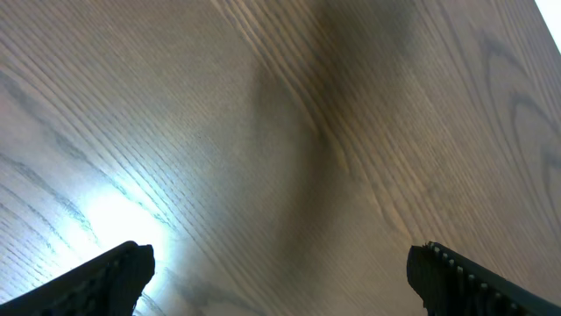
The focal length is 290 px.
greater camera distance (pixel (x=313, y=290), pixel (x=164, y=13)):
pixel (x=313, y=290)
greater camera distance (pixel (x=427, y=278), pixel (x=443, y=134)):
pixel (x=443, y=134)
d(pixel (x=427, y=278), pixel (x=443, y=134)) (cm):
32.8
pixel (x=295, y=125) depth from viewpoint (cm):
31.7
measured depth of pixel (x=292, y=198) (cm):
32.4
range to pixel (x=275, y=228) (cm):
32.3
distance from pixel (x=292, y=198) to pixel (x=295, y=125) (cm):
8.3
